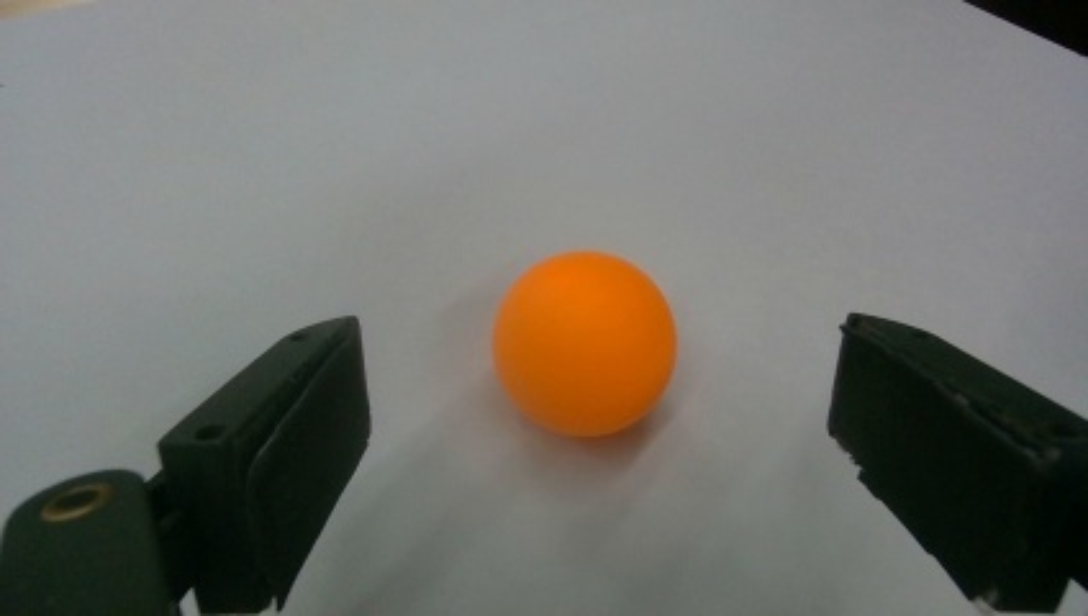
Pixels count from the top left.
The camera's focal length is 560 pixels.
What does the orange ball measure across?
A. 0.020 m B. 0.067 m C. 0.037 m
-> C. 0.037 m
Could you estimate how far the orange ball is from the camera?
A. 0.104 m B. 0.061 m
-> A. 0.104 m
